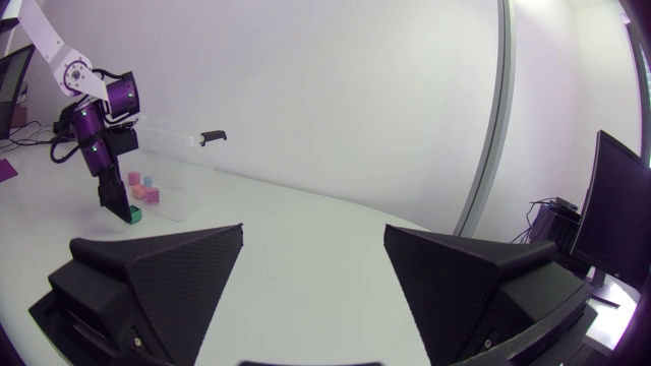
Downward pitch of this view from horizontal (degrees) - 15°
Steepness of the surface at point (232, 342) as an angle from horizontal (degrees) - 0°
